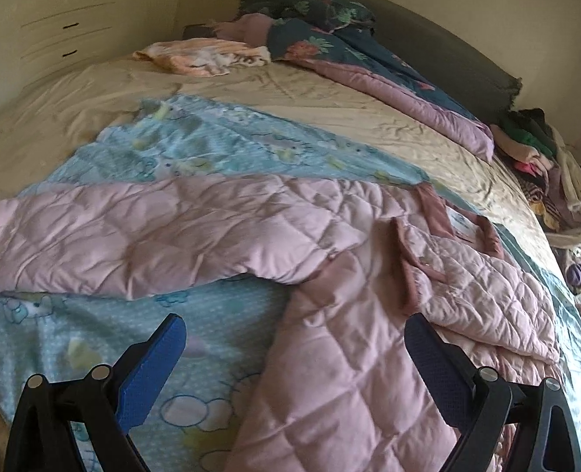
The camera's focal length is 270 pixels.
Input: Give me the range from the camera to the spot at pixel (477, 102). A rough figure will do. Tell me briefly.
Output: Roughly 56in from the viewpoint.
Input: From the camera's viewpoint, is the spot at pixel (176, 391) closer in than the spot at pixel (97, 110)?
Output: Yep.
Input: Checking: how far is the spot at pixel (370, 446) from my camera right now? A rough figure will do. Tell me briefly.
Output: Approximately 6in.
Input: Depth of the spot at pixel (429, 208) minus depth of the spot at pixel (348, 459)? A rough figure will do. Answer in a sentence.
Output: The gap is 11in.
Input: what depth is the spot at pixel (132, 236) at
A rough figure will do. Tell me briefly.
Output: Roughly 9in from the viewpoint.
Input: How far is the spot at pixel (370, 446) from the spot at pixel (348, 459)? A rough figure will do. Answer in a sentence.
Output: I'd say 1in.
